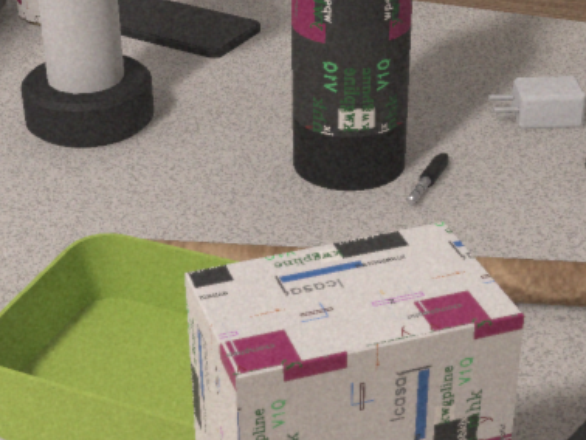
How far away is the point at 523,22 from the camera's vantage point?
3.439ft

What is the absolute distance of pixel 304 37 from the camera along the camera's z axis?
0.776m

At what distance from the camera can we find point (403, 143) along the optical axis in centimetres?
82.7

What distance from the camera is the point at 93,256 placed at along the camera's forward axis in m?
0.696

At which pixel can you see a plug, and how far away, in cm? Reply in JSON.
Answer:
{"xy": [428, 177], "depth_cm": 81.8}

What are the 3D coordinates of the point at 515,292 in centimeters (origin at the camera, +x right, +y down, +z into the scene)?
(12.3, 4.0, 69.8)

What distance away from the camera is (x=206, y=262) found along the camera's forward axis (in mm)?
674

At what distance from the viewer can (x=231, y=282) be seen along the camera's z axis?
43.9 centimetres

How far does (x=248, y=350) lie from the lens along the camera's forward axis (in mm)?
406

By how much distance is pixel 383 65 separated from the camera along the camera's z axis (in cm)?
77.6

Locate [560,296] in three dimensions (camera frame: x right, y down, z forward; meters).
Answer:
(0.147, 0.042, 0.696)
